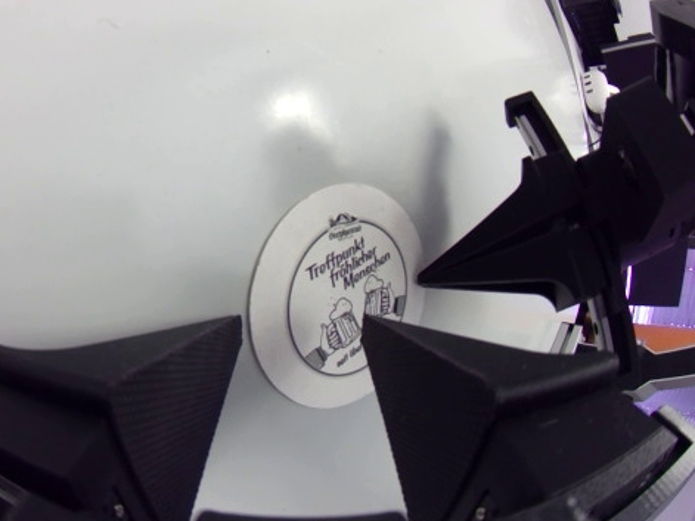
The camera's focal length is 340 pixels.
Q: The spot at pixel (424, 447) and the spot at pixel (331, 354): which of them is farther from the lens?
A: The spot at pixel (331, 354).
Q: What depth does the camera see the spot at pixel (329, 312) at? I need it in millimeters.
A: The camera is 141 millimetres from the spot at pixel (329, 312).
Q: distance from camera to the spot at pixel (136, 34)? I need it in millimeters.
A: It's 77 millimetres away.
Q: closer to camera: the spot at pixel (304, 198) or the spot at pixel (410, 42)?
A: Closer: the spot at pixel (304, 198)
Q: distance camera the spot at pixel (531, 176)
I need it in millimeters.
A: It's 137 millimetres away.
